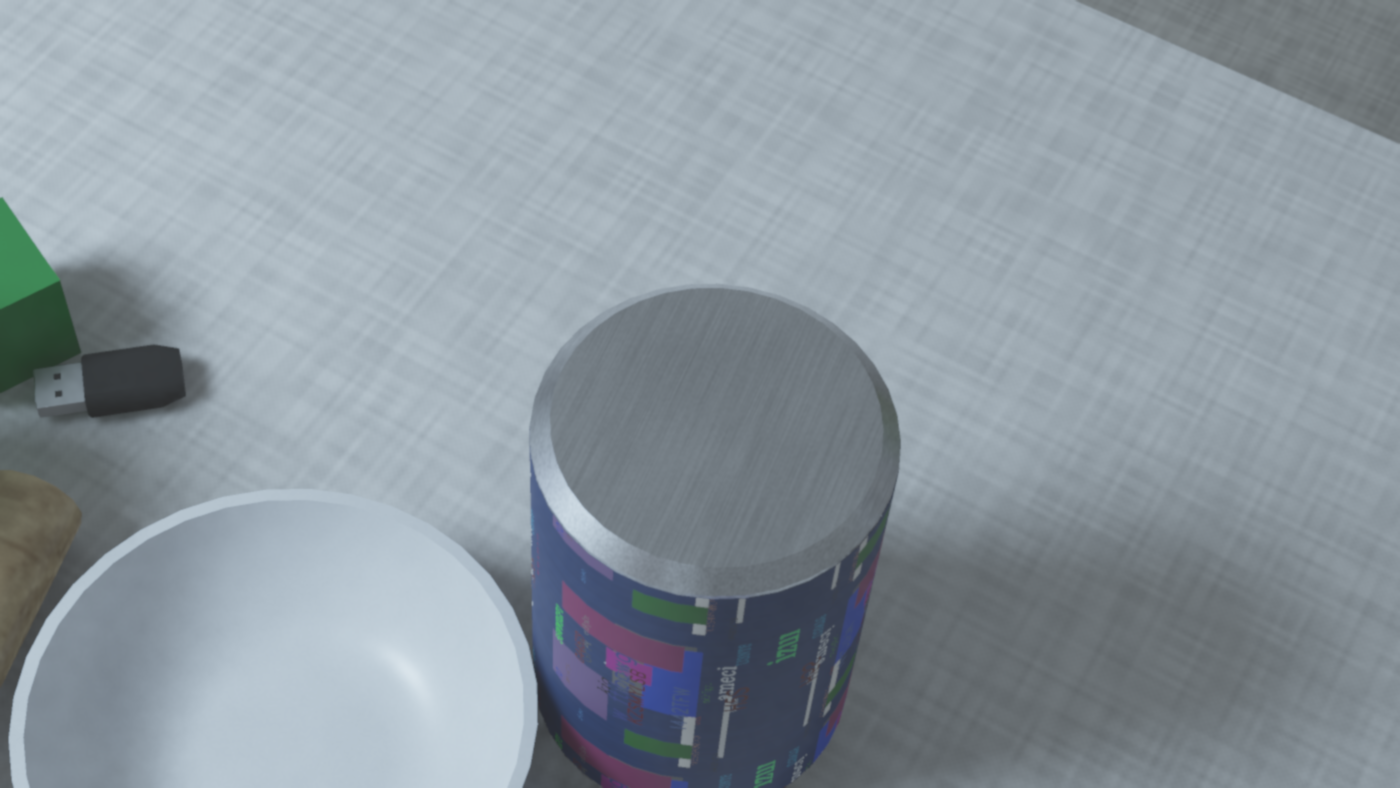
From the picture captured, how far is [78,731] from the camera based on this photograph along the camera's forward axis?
51.6 centimetres

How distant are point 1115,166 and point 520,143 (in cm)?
16.5

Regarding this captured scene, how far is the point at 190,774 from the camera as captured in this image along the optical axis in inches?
20.62

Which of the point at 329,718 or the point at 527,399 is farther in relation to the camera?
the point at 527,399

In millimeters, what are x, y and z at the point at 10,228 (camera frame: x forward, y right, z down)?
(573, -170, -41)

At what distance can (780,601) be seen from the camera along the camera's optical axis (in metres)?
0.446

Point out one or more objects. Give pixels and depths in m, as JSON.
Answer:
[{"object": "can", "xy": [704, 536], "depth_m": 0.443}]

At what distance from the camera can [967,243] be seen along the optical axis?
62.6 centimetres

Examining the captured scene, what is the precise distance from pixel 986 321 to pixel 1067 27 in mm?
111

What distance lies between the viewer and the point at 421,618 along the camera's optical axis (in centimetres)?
53.8

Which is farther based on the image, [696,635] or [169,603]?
[169,603]

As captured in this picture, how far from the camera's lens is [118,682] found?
0.527 m

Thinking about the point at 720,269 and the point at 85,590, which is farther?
the point at 720,269

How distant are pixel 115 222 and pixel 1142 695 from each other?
292 millimetres

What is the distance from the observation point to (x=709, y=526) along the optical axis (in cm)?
44.4

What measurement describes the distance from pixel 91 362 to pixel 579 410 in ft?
0.579

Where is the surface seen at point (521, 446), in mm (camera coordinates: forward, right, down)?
(582, -45, 13)

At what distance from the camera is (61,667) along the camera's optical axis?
0.515 meters
